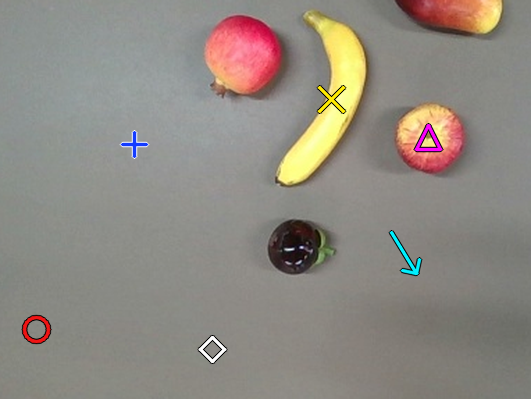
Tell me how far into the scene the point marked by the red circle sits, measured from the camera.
The depth is 71 cm.
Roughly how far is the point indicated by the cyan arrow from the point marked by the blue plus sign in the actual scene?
About 37 cm, straight-line.
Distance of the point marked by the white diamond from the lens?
Depth: 67 cm.
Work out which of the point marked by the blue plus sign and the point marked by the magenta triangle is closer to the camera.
Pretty sure it's the point marked by the magenta triangle.
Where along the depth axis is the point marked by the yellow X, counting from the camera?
Roughly 58 cm.
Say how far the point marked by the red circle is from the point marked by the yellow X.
Best guess: 47 cm.
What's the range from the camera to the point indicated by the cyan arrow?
About 62 cm.
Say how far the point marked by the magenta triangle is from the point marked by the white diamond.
I get 37 cm.
